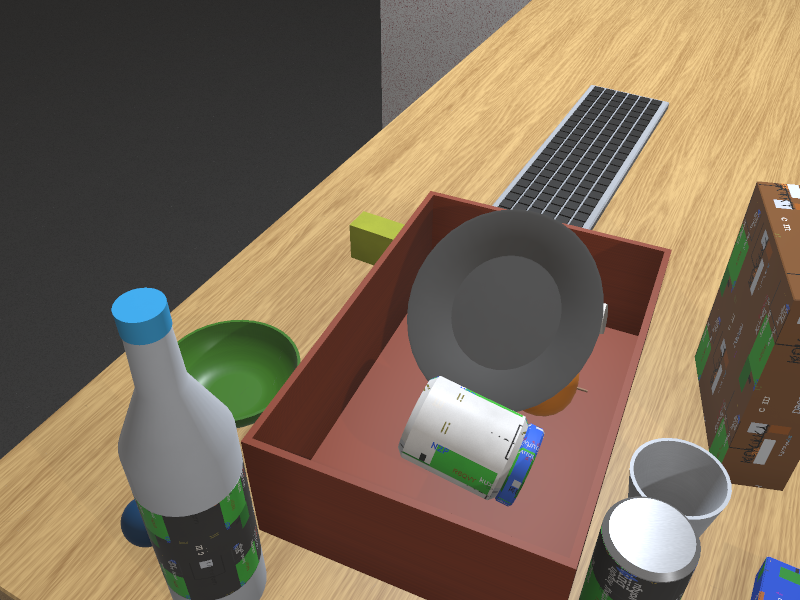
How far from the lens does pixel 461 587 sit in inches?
23.17

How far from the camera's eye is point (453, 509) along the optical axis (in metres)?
0.683

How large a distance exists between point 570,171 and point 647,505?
625mm

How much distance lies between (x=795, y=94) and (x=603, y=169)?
45.7 centimetres

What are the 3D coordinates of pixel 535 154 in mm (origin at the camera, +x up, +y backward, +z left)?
(209, -1118, -195)

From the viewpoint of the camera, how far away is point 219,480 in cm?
50.5

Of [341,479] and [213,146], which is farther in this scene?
[213,146]

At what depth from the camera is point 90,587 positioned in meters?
0.630

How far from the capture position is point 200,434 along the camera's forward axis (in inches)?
19.08

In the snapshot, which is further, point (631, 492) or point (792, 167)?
point (792, 167)

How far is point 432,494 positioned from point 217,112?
2732 millimetres

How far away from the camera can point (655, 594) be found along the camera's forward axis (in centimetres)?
51.9

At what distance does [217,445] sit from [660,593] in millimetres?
308

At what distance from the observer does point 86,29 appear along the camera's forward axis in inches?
148.96

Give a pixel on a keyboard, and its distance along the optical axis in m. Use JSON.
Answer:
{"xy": [585, 157], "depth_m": 1.108}

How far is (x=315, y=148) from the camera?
2932 millimetres

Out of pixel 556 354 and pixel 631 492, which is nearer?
pixel 631 492

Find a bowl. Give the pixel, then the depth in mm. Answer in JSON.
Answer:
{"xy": [240, 364], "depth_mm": 812}

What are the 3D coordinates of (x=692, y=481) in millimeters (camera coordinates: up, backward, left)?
(-154, -658, -247)
